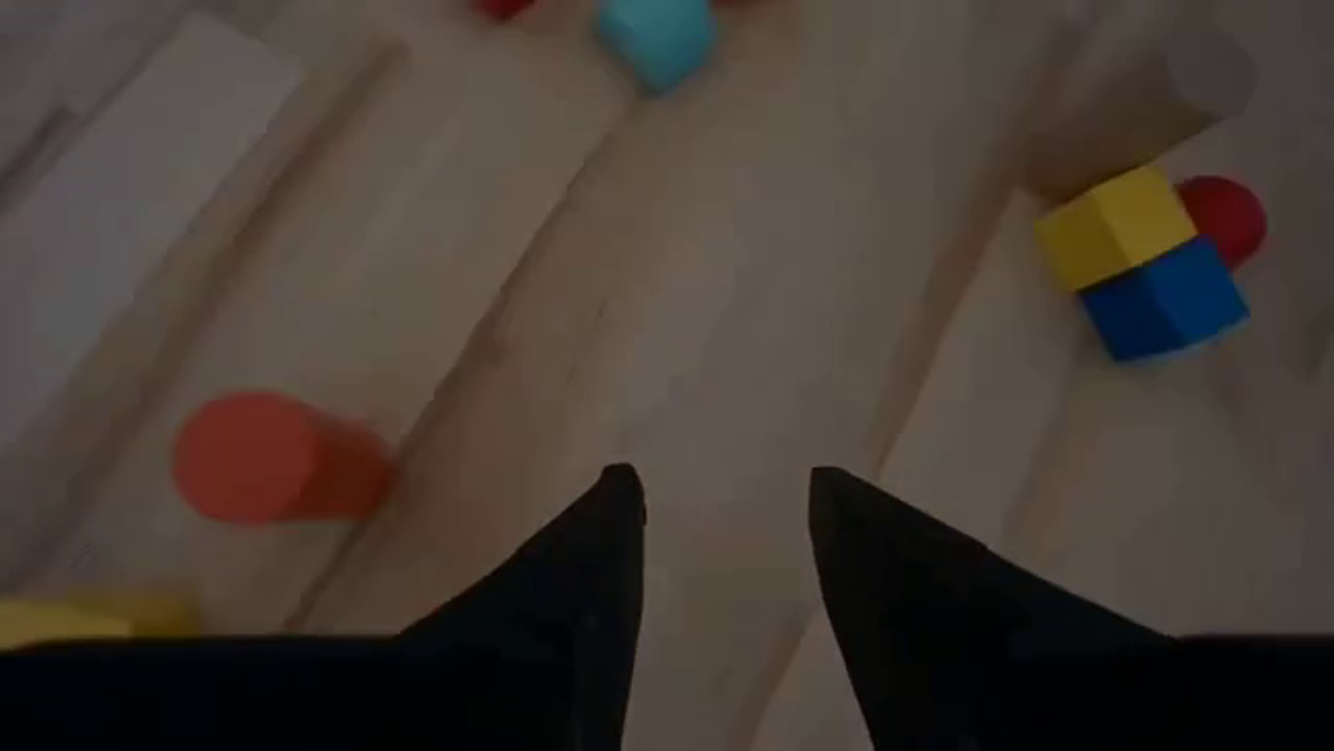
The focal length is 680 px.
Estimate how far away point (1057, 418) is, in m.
0.24
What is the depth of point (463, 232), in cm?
22.0
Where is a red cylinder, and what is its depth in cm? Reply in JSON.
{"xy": [263, 459], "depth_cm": 14.3}
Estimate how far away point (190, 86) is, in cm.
21.5
